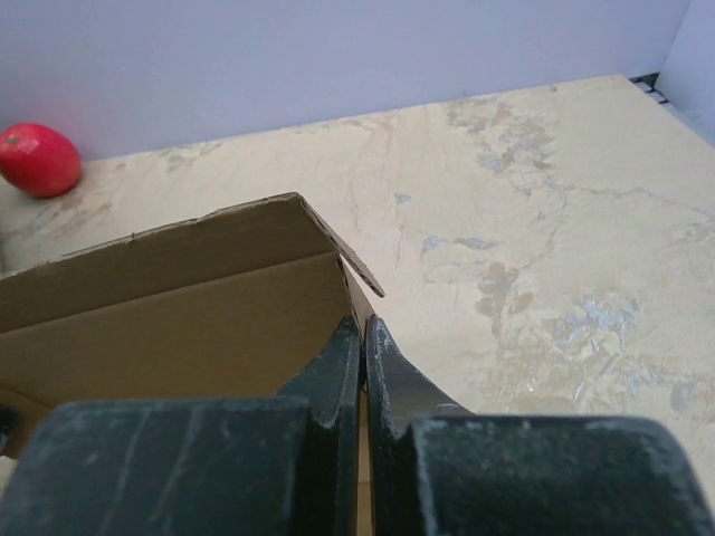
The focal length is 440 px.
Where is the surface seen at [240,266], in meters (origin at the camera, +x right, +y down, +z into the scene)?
(-0.045, -0.003, 0.158)

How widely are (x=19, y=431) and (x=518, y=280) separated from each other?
33.9 centimetres

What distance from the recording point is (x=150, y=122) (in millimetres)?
527

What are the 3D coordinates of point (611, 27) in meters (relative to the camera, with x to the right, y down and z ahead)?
(0.301, -0.304, 0.533)

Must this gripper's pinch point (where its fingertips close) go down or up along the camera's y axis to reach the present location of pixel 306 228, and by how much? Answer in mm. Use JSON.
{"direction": "up", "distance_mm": 33}

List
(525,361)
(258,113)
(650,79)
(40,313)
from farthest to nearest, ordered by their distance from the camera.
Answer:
(650,79) > (258,113) > (525,361) > (40,313)

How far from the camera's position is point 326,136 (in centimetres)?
53.5

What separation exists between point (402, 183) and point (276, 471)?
44.6 centimetres

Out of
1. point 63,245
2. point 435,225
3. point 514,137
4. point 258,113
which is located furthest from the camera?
point 258,113

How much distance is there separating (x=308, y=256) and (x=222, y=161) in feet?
1.360

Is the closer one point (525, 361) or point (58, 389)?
point (58, 389)

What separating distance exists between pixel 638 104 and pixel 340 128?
36.3 centimetres

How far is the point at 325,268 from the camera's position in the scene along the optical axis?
15.8cm

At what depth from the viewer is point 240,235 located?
0.477 feet

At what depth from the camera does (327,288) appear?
16.4 cm

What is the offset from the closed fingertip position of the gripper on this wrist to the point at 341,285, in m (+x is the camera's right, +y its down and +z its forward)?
(-0.008, -0.014, 0.013)

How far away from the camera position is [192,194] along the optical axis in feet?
1.580

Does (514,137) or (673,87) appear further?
(673,87)

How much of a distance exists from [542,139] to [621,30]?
0.642 feet

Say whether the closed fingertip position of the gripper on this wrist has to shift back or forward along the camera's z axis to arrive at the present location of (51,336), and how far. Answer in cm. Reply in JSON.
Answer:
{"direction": "forward", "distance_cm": 4.4}

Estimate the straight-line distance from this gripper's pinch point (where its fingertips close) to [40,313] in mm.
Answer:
139

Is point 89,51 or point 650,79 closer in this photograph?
point 89,51

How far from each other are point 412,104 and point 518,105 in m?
0.132

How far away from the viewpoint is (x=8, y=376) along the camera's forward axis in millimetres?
209

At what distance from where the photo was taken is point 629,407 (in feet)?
0.941

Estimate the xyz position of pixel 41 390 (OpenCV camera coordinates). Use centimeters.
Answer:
(-16.3, 5.8, 21.8)

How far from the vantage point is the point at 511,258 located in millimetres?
381
